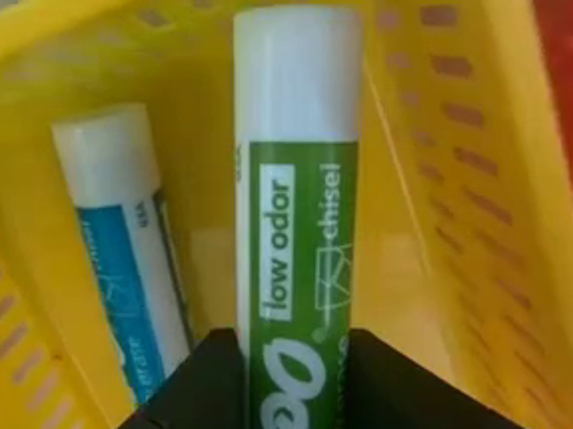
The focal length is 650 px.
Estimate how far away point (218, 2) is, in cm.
9.3
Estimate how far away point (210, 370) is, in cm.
8.8
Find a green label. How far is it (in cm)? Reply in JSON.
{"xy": [298, 172], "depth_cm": 8.5}
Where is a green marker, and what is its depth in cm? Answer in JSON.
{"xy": [298, 42], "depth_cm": 8.2}
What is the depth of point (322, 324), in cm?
8.9
